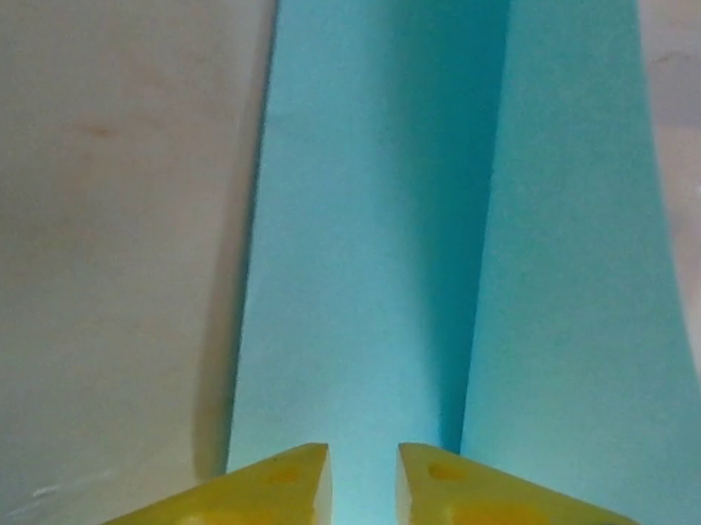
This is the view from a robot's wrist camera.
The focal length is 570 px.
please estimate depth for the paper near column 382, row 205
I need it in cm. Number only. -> 9.7
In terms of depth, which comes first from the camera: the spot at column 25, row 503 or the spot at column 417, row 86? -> spot at column 25, row 503
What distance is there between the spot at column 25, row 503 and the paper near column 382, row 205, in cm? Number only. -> 6.6
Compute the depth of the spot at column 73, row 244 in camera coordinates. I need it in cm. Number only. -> 6.3
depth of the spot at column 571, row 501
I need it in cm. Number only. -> 7.0
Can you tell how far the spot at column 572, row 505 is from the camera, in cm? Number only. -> 6.9
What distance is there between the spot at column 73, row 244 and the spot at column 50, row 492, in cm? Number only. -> 3.3
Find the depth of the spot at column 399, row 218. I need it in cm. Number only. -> 10.1
